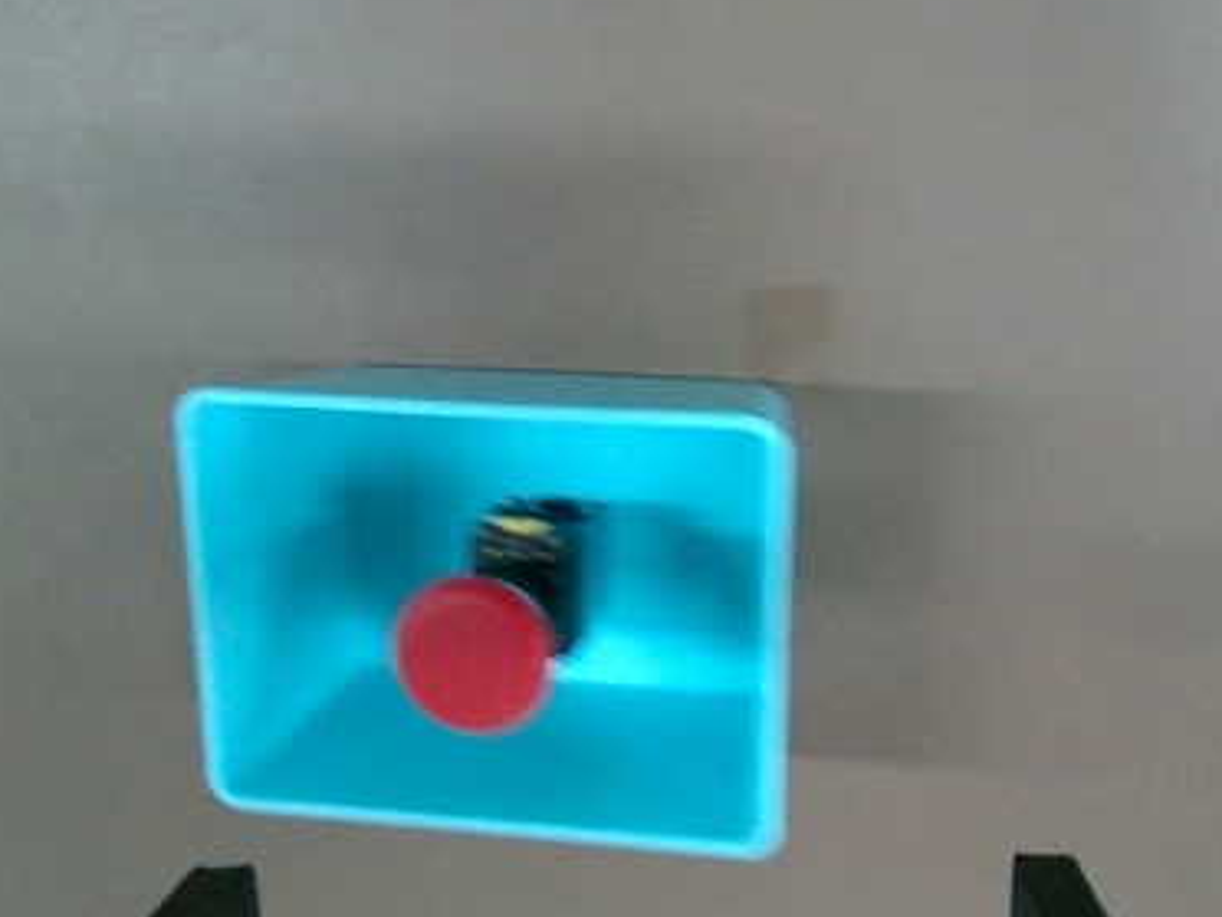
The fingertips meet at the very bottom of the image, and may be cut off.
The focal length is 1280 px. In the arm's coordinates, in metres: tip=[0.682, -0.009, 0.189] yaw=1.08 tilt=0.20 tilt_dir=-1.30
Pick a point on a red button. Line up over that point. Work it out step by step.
Red button: pixel (477, 652)
Spot straight below the gripper: (762, 548)
Gap right in the picture ~ -0.064 m
Gap up in the picture ~ -0.022 m
Picture right, in the arm's axes = (cos(yaw), sin(yaw)) = (cos(1.08), sin(1.08)) = (0.471, 0.882)
Picture up, in the arm's axes = (-sin(yaw), cos(yaw)) = (-0.882, 0.471)
Move = gap right * picture right + gap up * picture up = -0.064 * (0.471, 0.882) + (-0.022) * (-0.882, 0.471) = (-0.011, -0.067) m
New position = tip + move = (0.682, -0.009) + (-0.011, -0.067) = (0.671, -0.076) m
Length of the move = sqrt((-0.011)**2 + (-0.067)**2) = 0.068 m
Already lined up (within 0.02 m)? 0.068 >= 0.02, so no
